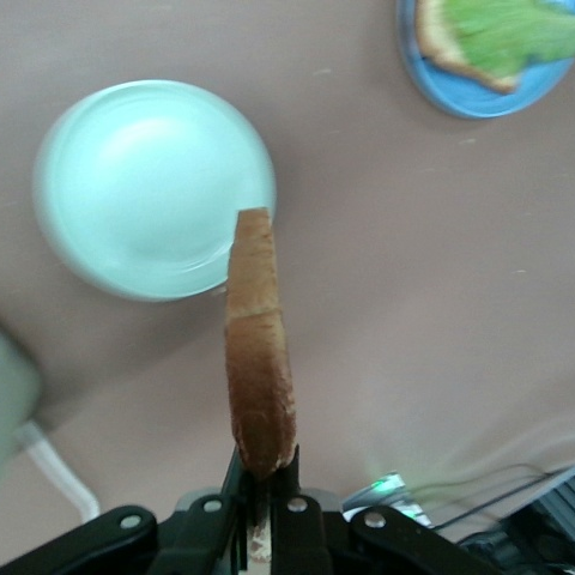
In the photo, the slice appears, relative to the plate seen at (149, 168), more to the right.
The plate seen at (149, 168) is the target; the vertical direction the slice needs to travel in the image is up.
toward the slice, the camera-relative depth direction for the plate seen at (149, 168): closer
